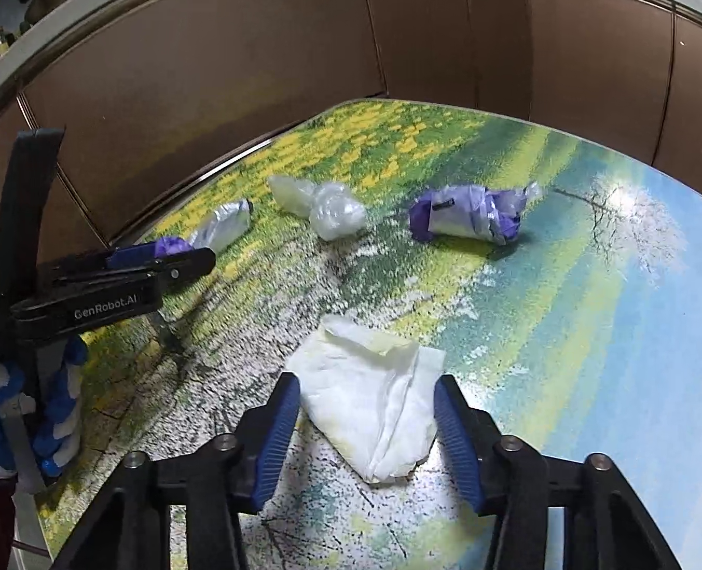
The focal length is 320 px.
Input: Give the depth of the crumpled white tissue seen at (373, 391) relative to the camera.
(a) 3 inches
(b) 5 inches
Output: (b) 5 inches
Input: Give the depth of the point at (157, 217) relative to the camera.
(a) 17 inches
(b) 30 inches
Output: (a) 17 inches
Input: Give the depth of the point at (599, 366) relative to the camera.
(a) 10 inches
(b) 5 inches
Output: (b) 5 inches
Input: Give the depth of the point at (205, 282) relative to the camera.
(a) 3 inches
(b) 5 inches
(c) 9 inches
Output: (c) 9 inches
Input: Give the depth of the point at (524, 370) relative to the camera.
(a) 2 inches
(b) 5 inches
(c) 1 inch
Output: (b) 5 inches
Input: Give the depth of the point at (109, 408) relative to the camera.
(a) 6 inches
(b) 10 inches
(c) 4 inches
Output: (a) 6 inches
